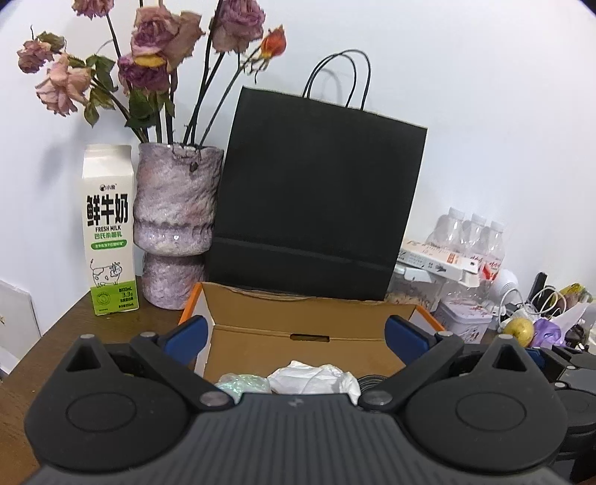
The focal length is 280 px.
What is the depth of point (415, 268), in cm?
39.1
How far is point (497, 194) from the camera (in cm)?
46.7
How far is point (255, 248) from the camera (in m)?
0.357
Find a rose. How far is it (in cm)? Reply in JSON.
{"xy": [238, 22], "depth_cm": 20.3}
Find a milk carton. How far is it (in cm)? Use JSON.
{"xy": [106, 196], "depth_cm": 27.9}
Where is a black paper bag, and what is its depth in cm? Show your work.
Location: (317, 185)
Endpoints: (294, 293), (335, 104)
Span in pixels = sqrt((335 - 294)^2 + (293 - 104)^2) = 193 px
True span ≈ 25.3 cm
Distance = focal length * true span / span in pixels = 280 * 25.3 / 193 = 36.7 cm
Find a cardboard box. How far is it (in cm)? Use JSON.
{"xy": [257, 330], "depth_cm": 37.1}
